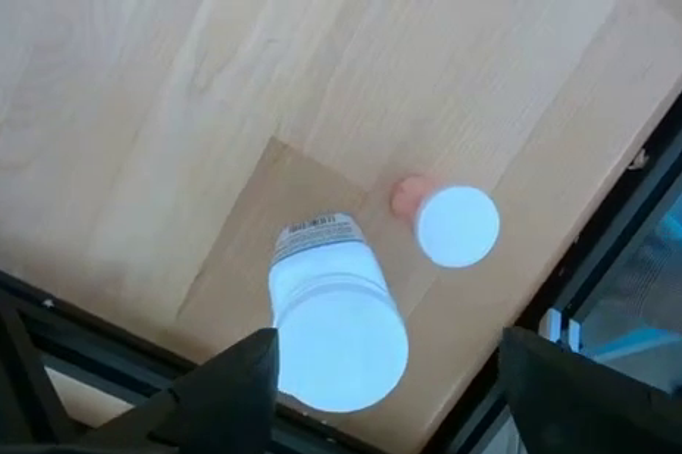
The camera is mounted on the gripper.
From the camera's view, a person staring at the white bottle near (335, 316) hears 'look at the white cap near (457, 222)'. Which way do they turn, right or left? Answer: right
Moving the white cap near (457, 222) only sideways to close the gap with the white bottle near (335, 316), does it go right or left? Answer: left
